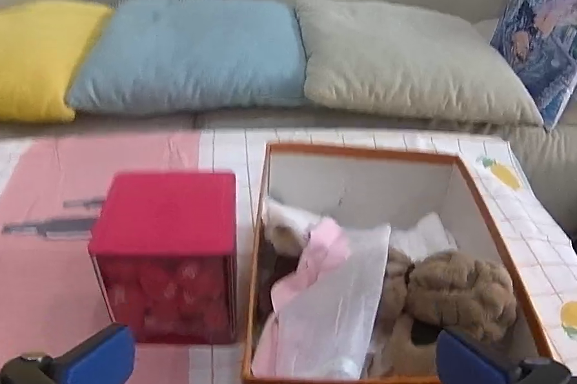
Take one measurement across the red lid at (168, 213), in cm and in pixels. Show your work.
True size ≈ 11.9 cm
Edges: (100, 213), (235, 213)
Apparent size = 235 - 100 = 135 px
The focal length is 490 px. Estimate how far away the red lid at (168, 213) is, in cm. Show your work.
Depth = focal length * true size / apparent size = 490 * 11.9 / 135 = 43.2 cm
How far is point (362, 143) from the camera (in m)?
0.741
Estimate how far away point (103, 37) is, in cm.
85.5
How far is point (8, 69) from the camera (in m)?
0.768
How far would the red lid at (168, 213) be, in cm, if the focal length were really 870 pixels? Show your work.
Depth = focal length * true size / apparent size = 870 * 11.9 / 135 = 76.7 cm
